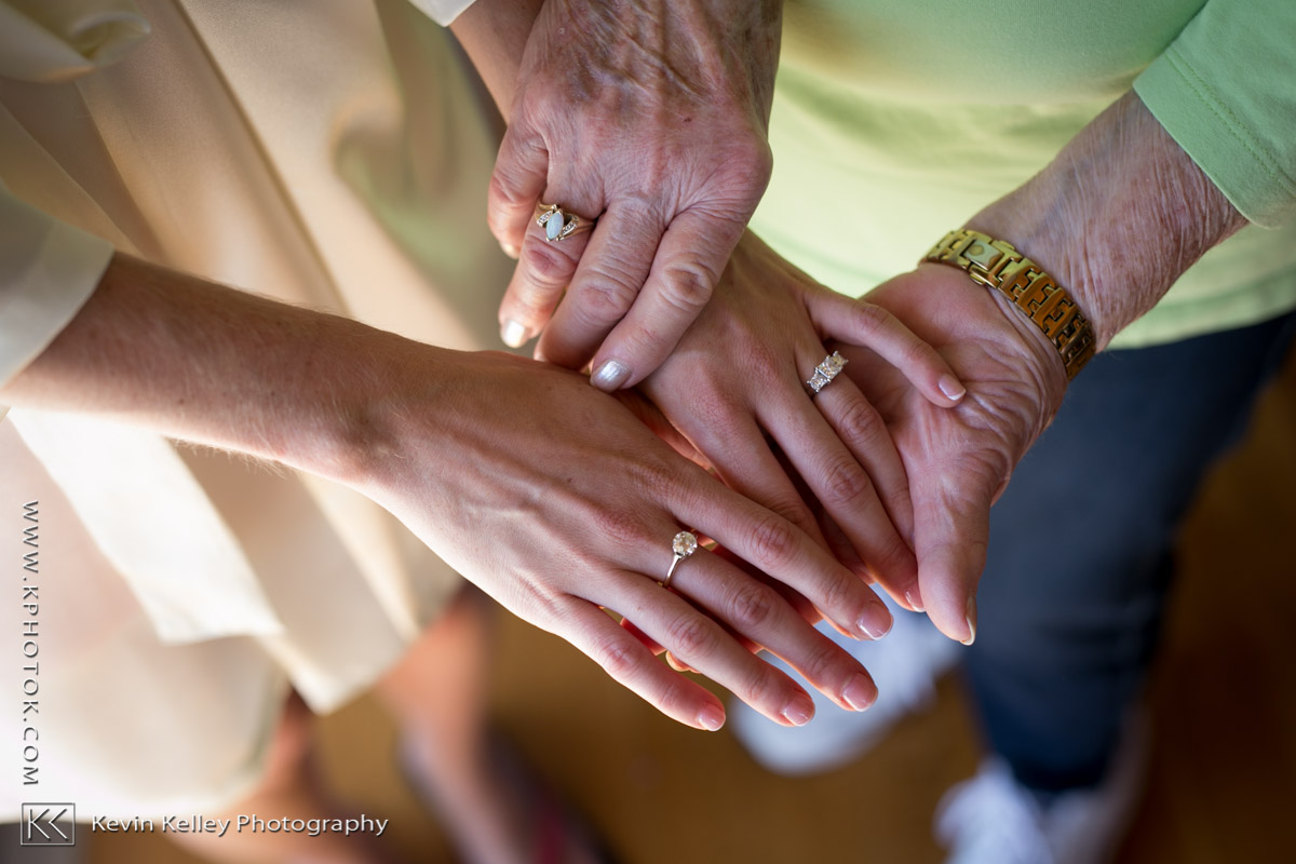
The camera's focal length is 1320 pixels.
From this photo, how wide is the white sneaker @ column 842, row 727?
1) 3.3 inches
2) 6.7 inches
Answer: 1) 3.3 inches
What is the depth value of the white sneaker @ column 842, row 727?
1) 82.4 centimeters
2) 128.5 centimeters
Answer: 1) 82.4 centimeters
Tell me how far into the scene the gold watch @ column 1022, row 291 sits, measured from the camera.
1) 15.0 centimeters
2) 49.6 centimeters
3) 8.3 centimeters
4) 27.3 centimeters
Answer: 2) 49.6 centimeters
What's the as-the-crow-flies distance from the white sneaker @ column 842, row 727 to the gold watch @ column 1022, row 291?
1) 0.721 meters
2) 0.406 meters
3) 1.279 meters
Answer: 2) 0.406 meters
